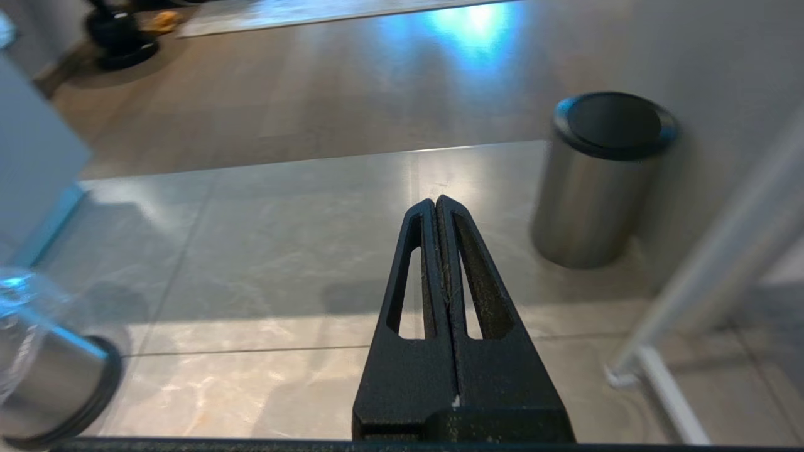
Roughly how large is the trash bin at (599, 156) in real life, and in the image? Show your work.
Physical span ~ 34.4 cm
Edge pixels: (552, 260), (628, 94)
Span in the image = sqrt((628 - 552)**2 + (260 - 94)**2) = 183 px
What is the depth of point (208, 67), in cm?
158.3
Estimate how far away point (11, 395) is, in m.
0.628
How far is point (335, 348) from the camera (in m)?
0.775
